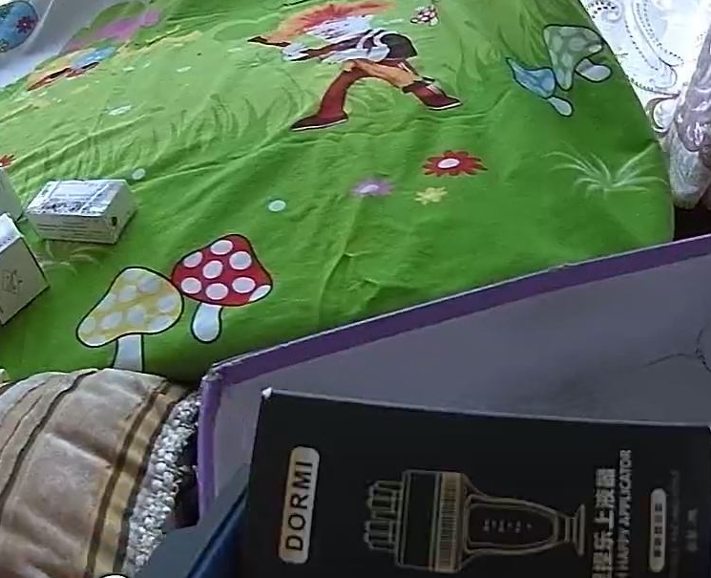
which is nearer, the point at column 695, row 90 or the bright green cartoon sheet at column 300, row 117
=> The bright green cartoon sheet at column 300, row 117.
